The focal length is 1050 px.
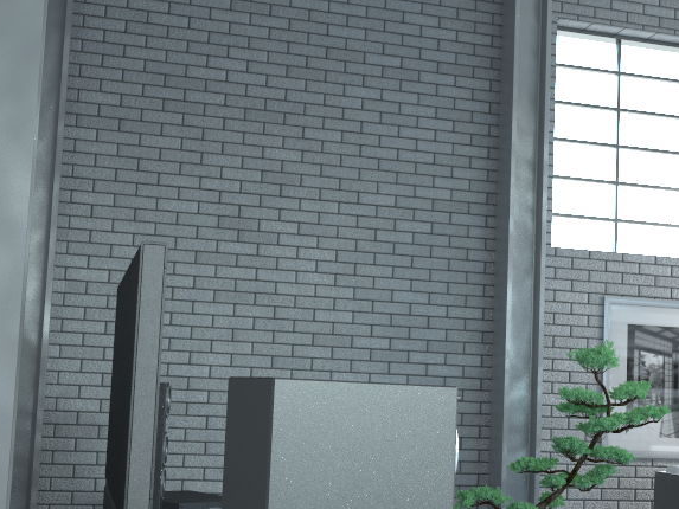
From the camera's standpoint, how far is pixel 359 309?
6224 mm

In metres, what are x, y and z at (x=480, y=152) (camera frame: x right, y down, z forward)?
(0.88, -0.64, 6.54)

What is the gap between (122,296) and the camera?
365 cm

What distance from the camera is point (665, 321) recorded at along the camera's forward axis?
671 cm

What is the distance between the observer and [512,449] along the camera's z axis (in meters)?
6.13

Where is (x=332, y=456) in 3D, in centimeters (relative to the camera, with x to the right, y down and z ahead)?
(-1, 23, 120)

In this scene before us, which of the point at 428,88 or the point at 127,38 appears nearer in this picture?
the point at 127,38

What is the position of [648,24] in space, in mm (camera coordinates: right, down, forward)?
(2040, -1518, 6944)

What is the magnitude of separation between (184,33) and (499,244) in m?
2.23

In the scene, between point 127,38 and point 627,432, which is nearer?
point 127,38

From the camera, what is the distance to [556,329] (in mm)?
6524

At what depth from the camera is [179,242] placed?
6.01 meters

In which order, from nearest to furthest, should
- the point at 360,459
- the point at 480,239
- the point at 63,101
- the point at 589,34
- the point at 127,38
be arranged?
the point at 360,459 < the point at 63,101 < the point at 127,38 < the point at 480,239 < the point at 589,34

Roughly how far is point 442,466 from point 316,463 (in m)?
0.16

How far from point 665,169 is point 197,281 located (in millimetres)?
3275

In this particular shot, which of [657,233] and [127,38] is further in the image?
[657,233]

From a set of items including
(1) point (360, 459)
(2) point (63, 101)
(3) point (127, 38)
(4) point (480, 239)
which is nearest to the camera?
(1) point (360, 459)

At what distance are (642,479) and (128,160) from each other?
3716 mm

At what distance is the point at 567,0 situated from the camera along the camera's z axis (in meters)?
6.81

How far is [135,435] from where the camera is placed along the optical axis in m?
2.77

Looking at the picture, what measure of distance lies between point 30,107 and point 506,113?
4029 mm

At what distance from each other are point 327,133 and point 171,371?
168cm

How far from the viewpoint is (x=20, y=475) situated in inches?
214
